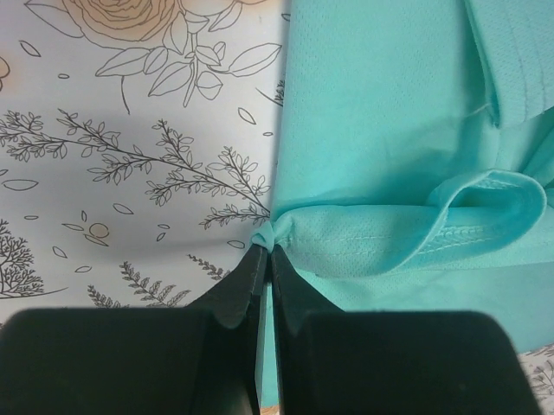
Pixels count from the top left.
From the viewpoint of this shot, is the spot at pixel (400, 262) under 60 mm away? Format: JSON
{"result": false}
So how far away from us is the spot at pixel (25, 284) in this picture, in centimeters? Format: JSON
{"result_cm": 14.3}
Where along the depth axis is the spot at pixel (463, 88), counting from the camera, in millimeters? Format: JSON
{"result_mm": 138}
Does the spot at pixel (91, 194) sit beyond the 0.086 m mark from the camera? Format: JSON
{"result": true}
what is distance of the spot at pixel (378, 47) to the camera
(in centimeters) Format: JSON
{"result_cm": 12.6}
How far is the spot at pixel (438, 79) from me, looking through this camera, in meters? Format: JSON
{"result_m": 0.135}
